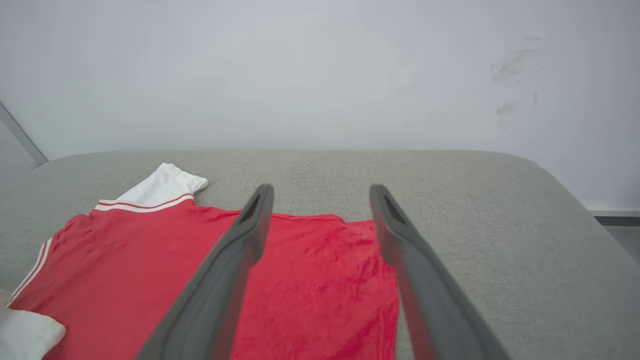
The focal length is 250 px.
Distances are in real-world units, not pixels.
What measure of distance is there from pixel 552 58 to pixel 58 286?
33.92 inches

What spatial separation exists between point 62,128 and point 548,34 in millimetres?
1287

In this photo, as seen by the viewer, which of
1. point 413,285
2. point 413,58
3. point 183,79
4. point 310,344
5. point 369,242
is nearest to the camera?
point 413,285

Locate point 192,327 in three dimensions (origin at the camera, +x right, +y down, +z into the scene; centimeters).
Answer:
(-2.9, 3.5, 5.5)

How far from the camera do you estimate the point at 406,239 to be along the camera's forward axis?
7.9 cm

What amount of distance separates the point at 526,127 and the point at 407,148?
10.40 inches

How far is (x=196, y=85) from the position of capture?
0.59 meters

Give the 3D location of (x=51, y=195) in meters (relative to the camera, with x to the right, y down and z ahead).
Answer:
(-0.477, 0.034, 0.415)

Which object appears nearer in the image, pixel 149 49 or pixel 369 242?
pixel 369 242

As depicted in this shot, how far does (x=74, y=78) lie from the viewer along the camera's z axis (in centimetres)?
63.1

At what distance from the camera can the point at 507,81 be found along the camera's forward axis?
0.50 meters

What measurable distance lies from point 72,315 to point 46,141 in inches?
35.73

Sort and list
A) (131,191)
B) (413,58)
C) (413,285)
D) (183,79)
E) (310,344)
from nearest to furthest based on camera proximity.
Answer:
(413,285) < (310,344) < (131,191) < (413,58) < (183,79)

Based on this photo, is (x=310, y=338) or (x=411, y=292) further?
(x=310, y=338)

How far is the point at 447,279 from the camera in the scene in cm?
6.5

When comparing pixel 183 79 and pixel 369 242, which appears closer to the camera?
pixel 369 242

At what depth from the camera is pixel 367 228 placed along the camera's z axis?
29.3cm

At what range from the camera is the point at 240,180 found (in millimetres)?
402

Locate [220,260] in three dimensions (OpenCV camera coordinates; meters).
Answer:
(-0.029, 0.025, 0.071)

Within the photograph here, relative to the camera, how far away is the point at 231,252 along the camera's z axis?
74 mm

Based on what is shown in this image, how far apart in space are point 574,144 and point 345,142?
0.54 meters

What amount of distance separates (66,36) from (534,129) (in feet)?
3.75

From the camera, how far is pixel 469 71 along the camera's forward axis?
1.630 ft
